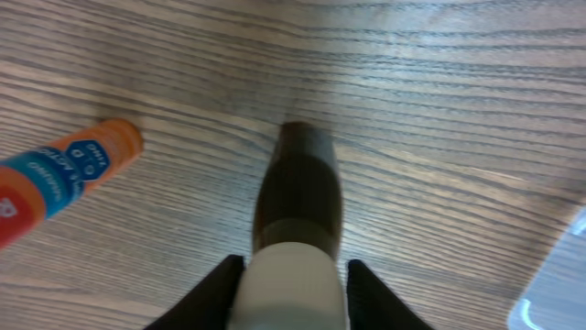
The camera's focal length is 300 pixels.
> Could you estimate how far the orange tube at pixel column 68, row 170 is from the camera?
The depth is 0.123m.
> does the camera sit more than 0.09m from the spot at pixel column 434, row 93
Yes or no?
Yes.
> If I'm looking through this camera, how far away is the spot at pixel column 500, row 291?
That's 0.195m.
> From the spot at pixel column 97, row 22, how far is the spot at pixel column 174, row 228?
Best guess: 0.125m.
